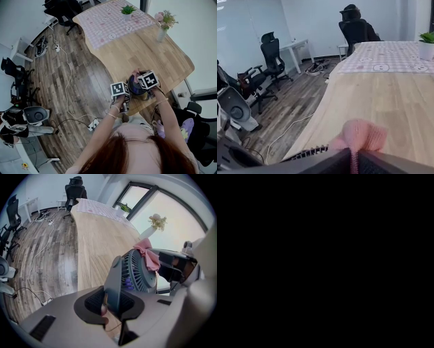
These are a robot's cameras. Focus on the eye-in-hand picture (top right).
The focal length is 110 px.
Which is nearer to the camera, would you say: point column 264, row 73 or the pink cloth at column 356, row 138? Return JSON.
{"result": "pink cloth at column 356, row 138"}
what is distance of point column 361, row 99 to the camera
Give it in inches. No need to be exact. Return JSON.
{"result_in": 12}
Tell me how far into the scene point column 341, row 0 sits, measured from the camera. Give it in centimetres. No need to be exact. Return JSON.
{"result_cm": 246}
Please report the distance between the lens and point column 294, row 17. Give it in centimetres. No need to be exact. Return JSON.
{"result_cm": 324}
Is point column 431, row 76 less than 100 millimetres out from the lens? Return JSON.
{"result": false}
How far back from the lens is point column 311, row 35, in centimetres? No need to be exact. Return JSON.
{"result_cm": 334}
